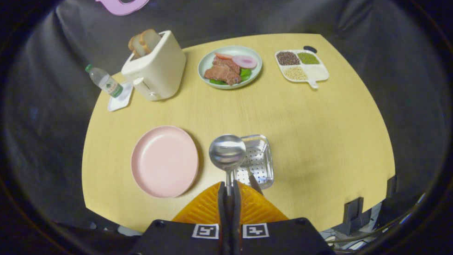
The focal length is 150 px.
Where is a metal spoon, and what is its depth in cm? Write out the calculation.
Position in the image: (227, 152)
Edge pixels: (209, 157), (237, 167)
Span in the image = √((237 - 209)² + (167 - 157)²) = 30 px
Physical span ≈ 3.4 cm
Depth = focal length × physical span / span in the image = 150 × 3.4 / 30 = 17.0 cm
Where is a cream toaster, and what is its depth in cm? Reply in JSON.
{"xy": [156, 66], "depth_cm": 32.7}
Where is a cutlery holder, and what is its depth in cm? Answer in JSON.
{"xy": [259, 161], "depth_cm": 31.2}
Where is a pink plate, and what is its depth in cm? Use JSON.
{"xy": [164, 160], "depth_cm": 35.6}
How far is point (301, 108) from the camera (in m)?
0.366
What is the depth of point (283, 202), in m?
0.274
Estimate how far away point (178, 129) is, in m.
0.364
